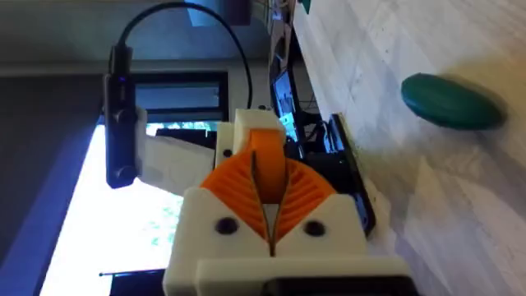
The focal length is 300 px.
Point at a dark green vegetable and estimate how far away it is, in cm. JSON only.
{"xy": [452, 101], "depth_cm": 20.2}
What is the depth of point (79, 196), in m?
2.641
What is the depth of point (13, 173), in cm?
254.8
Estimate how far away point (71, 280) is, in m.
2.310
